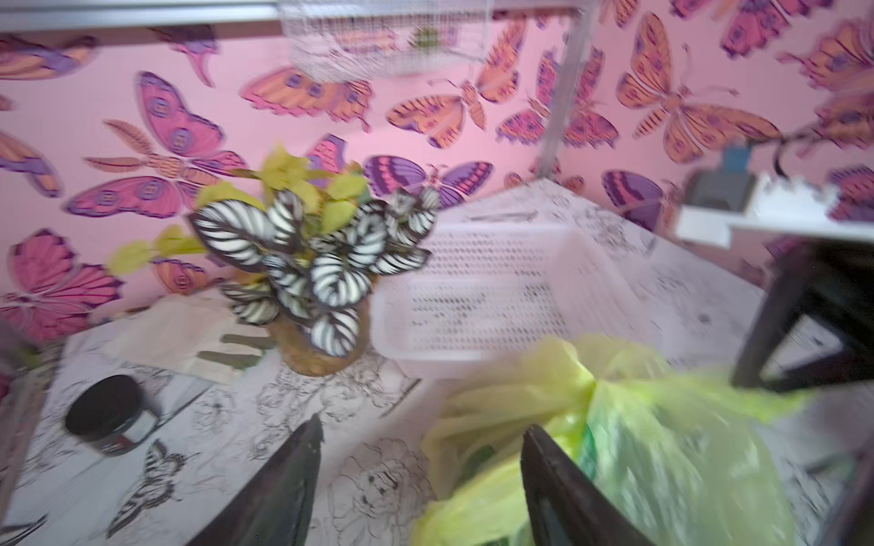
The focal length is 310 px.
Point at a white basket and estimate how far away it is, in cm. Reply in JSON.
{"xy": [508, 285], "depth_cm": 57.3}
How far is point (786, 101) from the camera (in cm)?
51.0
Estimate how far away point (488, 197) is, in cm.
82.7
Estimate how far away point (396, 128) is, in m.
0.65
